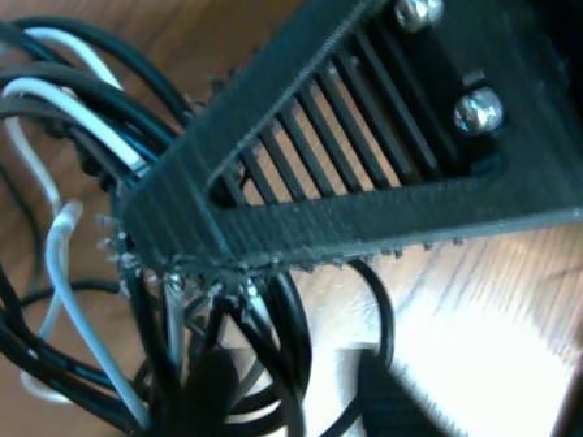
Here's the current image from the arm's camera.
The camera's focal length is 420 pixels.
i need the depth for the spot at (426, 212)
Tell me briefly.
It's about 7.2 centimeters away.

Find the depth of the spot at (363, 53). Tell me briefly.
Roughly 7.6 centimeters from the viewpoint.

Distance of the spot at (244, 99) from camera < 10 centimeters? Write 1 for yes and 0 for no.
1

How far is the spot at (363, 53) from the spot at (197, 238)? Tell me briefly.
Best guess: 4.5 centimeters.

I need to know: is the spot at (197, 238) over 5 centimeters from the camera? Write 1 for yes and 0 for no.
1

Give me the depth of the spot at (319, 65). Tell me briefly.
Estimated at 7.4 centimeters.

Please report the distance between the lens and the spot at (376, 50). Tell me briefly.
It's about 7.9 centimeters away.

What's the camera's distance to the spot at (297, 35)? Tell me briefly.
It's 7.3 centimeters away.

